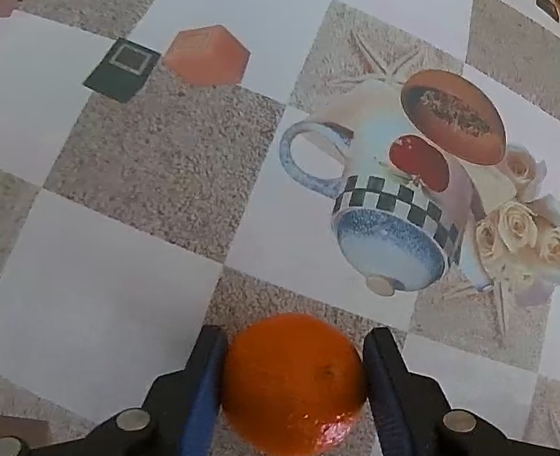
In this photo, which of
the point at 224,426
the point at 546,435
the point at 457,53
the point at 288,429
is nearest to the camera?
the point at 288,429

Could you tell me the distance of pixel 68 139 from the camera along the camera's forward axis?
5.30 inches

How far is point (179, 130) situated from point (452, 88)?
116 mm

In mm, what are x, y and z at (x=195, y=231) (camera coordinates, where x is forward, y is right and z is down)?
(137, -27, 1)

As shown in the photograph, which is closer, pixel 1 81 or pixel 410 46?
pixel 1 81

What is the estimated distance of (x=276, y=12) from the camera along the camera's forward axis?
0.163 meters

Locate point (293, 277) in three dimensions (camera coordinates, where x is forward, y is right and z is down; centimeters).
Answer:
(14.0, 0.4, 1.6)

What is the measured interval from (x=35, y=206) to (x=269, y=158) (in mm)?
81

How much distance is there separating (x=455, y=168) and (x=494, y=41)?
8.2 centimetres

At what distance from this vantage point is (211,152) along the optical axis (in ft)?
0.472

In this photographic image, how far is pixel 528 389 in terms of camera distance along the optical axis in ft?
0.486

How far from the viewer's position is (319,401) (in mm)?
101

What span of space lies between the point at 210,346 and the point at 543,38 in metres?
0.232

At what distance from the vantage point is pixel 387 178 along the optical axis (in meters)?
0.155

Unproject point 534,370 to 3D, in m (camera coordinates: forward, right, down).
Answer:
(0.151, 0.104, 0.058)

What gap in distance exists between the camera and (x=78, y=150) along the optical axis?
13.4 cm

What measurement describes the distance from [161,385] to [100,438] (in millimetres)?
23

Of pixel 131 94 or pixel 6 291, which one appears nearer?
pixel 6 291

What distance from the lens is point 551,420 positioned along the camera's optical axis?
0.147 m

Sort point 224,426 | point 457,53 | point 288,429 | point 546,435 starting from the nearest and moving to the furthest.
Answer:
1. point 288,429
2. point 224,426
3. point 546,435
4. point 457,53

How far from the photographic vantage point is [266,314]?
135mm

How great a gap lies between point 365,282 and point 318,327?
0.124 ft

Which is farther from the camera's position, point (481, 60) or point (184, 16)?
point (481, 60)
